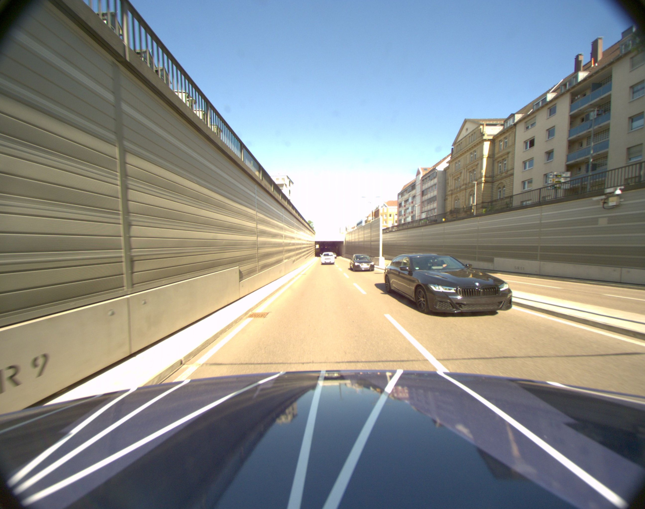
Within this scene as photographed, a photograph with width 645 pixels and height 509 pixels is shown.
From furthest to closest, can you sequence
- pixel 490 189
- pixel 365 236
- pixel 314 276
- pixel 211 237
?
1. pixel 490 189
2. pixel 365 236
3. pixel 314 276
4. pixel 211 237

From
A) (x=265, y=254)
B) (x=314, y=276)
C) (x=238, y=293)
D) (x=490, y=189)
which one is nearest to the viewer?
(x=238, y=293)

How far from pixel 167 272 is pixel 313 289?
7.26 meters

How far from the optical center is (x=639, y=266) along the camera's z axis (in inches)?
399

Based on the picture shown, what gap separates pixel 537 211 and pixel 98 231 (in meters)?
21.1

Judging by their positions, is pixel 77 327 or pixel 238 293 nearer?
pixel 77 327

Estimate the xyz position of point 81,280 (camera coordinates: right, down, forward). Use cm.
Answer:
(-275, 27, 258)

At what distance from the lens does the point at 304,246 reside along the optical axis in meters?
29.6

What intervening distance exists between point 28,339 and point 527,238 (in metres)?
21.9

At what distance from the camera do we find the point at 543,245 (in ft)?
48.0

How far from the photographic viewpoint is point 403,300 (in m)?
6.80

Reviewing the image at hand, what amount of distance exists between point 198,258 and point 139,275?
162 cm

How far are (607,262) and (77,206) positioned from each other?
1906cm

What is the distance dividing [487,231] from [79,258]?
24.3m

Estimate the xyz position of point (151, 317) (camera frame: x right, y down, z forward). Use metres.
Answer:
(-2.68, 0.94, 3.53)

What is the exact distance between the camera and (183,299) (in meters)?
4.33

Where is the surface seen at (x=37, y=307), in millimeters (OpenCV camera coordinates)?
(-2733, 482, 2159)

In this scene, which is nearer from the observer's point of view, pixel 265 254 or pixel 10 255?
pixel 10 255

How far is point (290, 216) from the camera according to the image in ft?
58.9

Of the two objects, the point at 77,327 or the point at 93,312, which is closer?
the point at 77,327

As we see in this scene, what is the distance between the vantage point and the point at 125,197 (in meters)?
3.13

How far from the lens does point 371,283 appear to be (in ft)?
39.5

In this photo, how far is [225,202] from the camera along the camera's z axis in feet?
20.5
